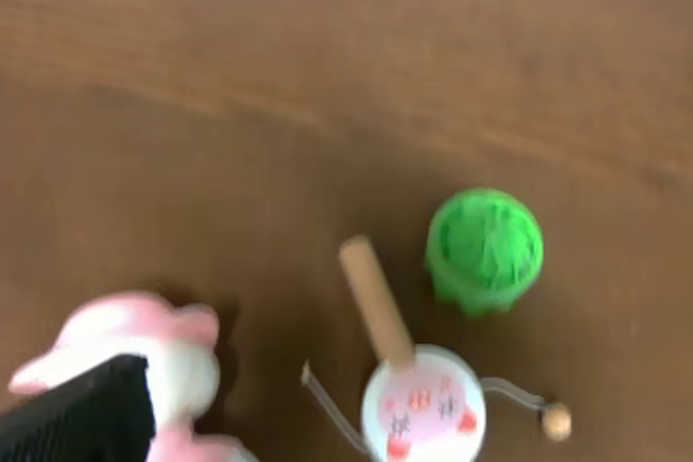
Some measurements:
**Question:** 2.7 inches of clearance, enough for the green round toy near column 485, row 250?
[A] No [B] Yes
**Answer:** [B]

